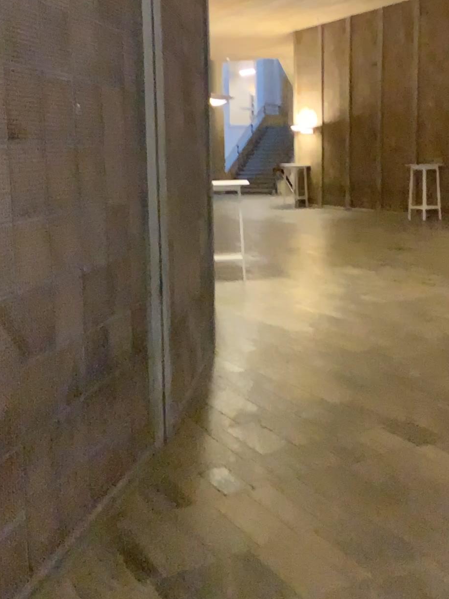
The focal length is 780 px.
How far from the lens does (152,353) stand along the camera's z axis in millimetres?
3975

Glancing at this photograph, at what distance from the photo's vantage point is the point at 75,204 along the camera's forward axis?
3017mm

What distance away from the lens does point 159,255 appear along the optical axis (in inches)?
158

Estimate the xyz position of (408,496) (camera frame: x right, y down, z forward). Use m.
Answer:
(0.82, 0.88, 3.51)

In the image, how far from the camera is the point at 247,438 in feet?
14.0

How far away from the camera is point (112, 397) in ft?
11.4

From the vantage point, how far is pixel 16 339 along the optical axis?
2.62 m

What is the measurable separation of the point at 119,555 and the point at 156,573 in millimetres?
207

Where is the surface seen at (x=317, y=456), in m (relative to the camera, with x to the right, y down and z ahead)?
(0.47, 0.80, 4.00)

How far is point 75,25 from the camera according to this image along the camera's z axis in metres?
2.96

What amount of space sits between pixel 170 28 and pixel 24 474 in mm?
2475

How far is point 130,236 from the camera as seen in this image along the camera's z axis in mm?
3605

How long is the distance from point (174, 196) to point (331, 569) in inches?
84.2

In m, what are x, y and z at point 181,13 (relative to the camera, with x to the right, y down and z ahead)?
(-0.24, -1.58, 4.21)

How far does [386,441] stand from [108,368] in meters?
1.62

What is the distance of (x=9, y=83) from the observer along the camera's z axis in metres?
2.50
